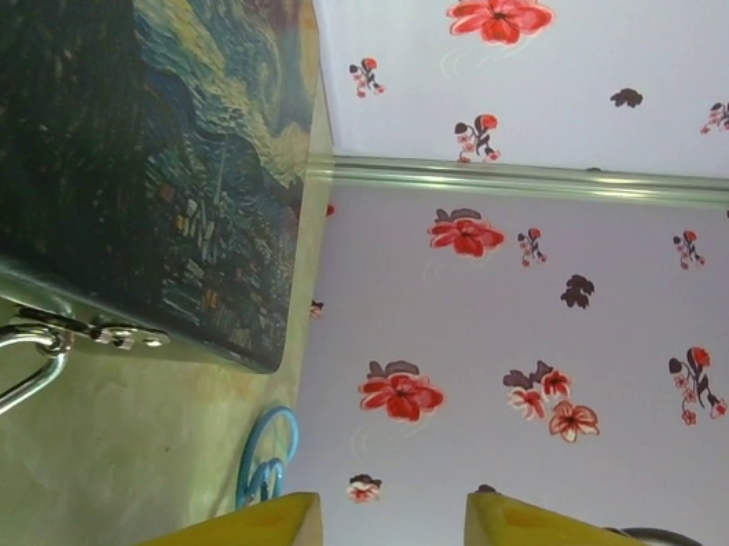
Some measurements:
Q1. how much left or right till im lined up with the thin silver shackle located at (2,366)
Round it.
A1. It comes to 14 centimetres to the left.

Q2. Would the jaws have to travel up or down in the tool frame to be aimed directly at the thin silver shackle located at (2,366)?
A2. You'd move down.

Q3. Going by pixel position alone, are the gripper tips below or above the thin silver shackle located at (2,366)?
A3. The gripper tips appear below the thin silver shackle located at (2,366) in the picture.

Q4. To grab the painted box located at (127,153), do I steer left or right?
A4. Left, as far as I can tell.

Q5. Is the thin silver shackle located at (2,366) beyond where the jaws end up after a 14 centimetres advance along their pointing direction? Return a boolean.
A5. False

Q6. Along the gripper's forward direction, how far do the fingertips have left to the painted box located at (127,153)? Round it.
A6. 4 centimetres or so.

